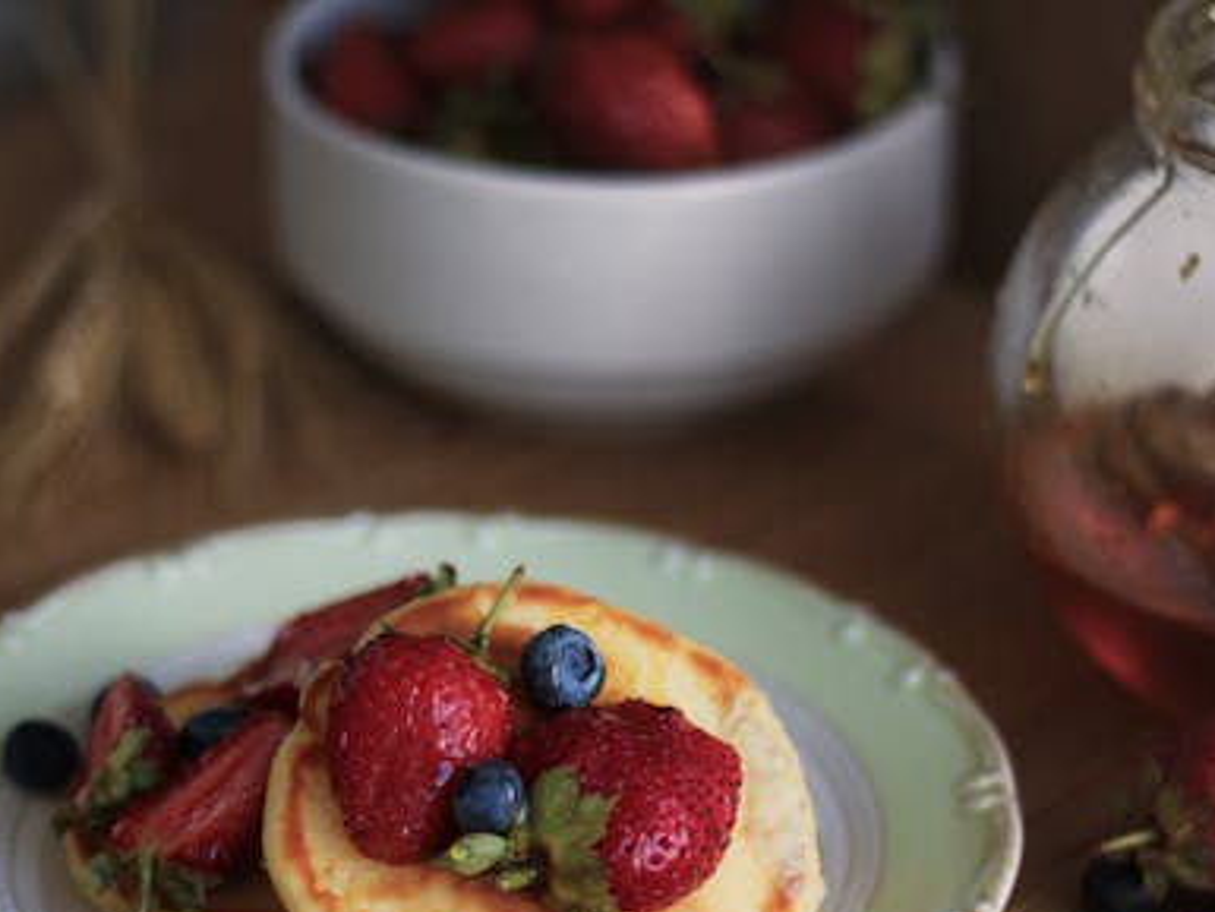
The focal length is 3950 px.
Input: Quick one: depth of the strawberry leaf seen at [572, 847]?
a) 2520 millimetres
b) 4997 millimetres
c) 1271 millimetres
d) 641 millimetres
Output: d) 641 millimetres
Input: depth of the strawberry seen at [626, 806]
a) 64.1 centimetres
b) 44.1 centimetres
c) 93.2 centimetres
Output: a) 64.1 centimetres
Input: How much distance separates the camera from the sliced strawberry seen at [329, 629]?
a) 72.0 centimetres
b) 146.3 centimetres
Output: a) 72.0 centimetres
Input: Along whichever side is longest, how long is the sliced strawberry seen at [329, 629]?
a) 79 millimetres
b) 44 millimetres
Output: b) 44 millimetres
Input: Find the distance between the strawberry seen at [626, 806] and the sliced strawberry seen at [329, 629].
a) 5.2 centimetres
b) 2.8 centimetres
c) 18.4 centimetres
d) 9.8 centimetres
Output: d) 9.8 centimetres
